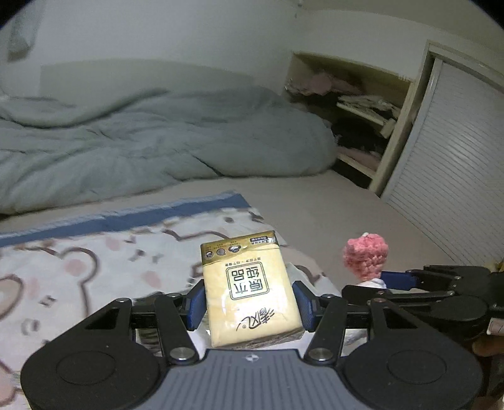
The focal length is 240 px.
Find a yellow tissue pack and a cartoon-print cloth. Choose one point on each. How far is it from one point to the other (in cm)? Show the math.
Yellow tissue pack: at (251, 301), depth: about 12.1 cm
Cartoon-print cloth: at (53, 282), depth: about 32.2 cm
Difference across the image: about 38.4 cm
Depth difference = 32.2 - 12.1 = 20.1 cm
Distance = sqrt(difference across the image^2 + depth difference^2) = sqrt(38.4^2 + 20.1^2) = 43.3 cm
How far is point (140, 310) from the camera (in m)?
0.088
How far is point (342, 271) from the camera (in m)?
0.579
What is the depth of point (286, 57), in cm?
118.0
